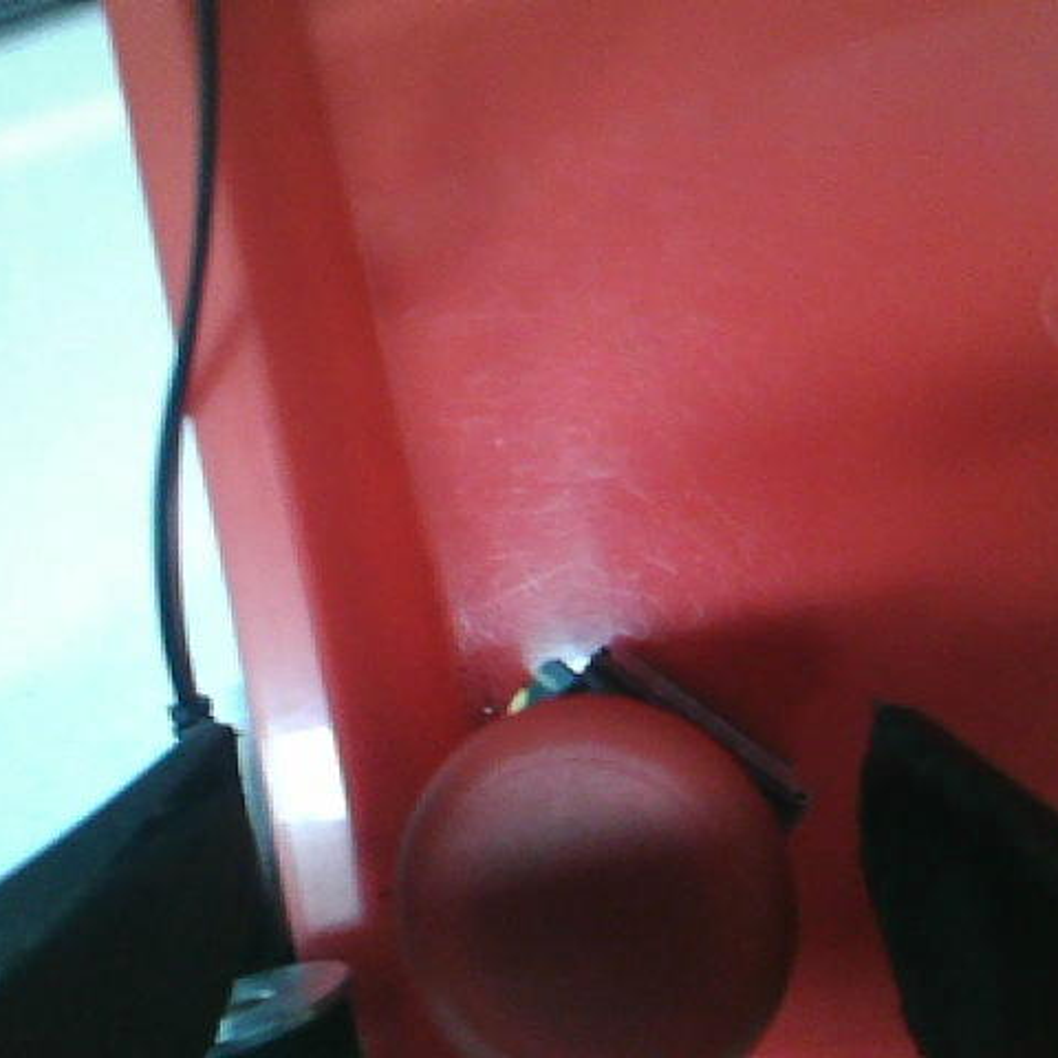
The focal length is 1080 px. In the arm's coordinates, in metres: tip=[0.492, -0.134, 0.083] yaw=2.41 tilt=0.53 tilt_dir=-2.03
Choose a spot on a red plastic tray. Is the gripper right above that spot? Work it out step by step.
Red plastic tray: at (803, 347)
Going straight down, the gripper lands at: (576, 801)
Error right in the picture ≈ 0.030 m
Error up in the picture ≈ 0.066 m
Picture right, in the arm's axes = (cos(yaw), sin(yaw)) = (cos(2.41), sin(2.41)) = (-0.744, 0.668)
Picture up, in the arm's axes = (-sin(yaw), cos(yaw)) = (-0.668, -0.744)
Move = error right × picture right + error up × picture up = 0.030 × (-0.744, 0.668) + 0.066 × (-0.668, -0.744) = (-0.066, -0.029) m
New position = tip + move = (0.492, -0.134) + (-0.066, -0.029) = (0.426, -0.163) m
Length of the move = √((-0.066)² + (-0.029)²) = 0.072 m
Lined up (within 0.02 m)? 0.072 ≥ 0.02, so no
